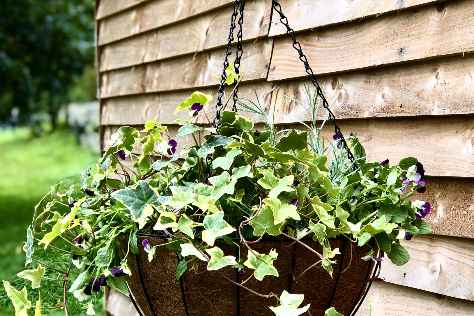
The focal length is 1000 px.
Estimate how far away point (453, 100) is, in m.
1.611
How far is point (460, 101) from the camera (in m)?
1.598
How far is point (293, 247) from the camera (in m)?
1.320
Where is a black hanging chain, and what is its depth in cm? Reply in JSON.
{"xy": [301, 54], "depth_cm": 149.4}
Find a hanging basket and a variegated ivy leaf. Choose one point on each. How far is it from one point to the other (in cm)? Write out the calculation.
Hanging basket: at (244, 314), depth ≈ 134.8 cm
Variegated ivy leaf: at (138, 199), depth ≈ 131.3 cm
Difference across the image ≈ 20.9 cm
Depth difference = 134.8 - 131.3 = 3.5 cm
Distance = √(difference across the image² + depth difference²) = √(20.9² + 3.5²) = 21.2 cm
